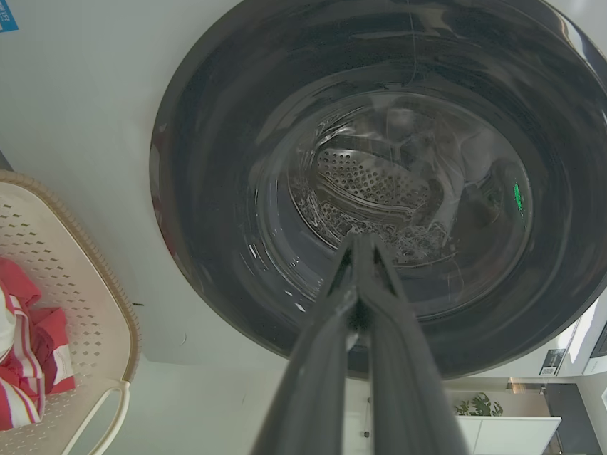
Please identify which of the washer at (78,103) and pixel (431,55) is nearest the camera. Pixel (431,55) sits closer.
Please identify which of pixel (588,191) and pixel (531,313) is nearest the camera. That's pixel (588,191).
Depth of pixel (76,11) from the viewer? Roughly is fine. 33 cm or so.
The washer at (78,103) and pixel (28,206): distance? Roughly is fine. Approximately 12 cm.
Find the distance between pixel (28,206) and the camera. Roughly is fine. Somewhere near 39 cm.
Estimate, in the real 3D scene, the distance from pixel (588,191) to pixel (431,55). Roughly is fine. About 19 cm.
